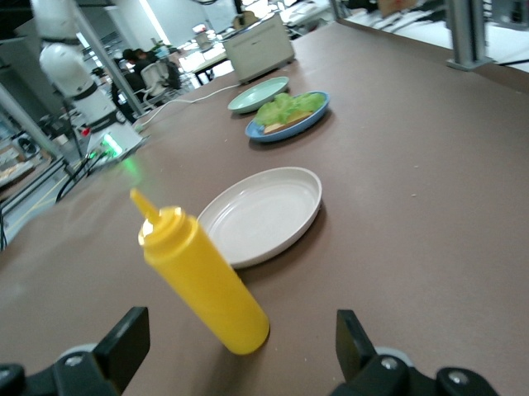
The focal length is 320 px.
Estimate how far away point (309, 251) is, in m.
0.36
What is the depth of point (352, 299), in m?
0.29
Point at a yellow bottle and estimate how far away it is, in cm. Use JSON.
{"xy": [178, 249], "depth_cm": 22.3}
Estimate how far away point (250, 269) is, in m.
0.38
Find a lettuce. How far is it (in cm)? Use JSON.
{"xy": [285, 109], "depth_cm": 69.6}
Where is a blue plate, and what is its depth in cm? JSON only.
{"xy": [254, 131], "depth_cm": 71.6}
